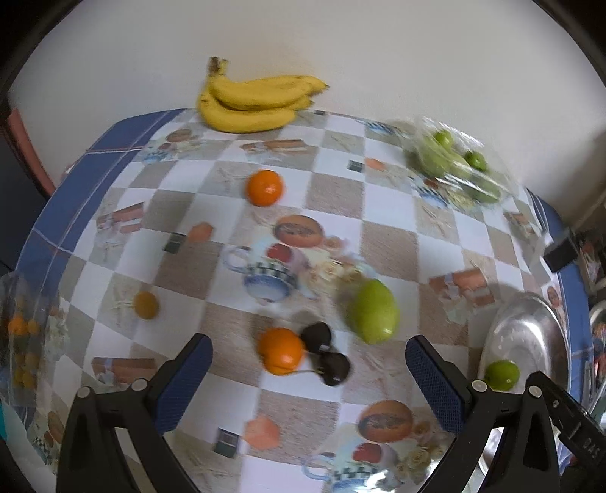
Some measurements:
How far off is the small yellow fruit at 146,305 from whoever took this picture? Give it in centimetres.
17.1 centimetres
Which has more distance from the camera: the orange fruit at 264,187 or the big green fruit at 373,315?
the orange fruit
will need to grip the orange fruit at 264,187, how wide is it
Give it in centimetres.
3.8 centimetres
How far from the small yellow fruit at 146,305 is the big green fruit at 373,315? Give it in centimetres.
19.5 centimetres
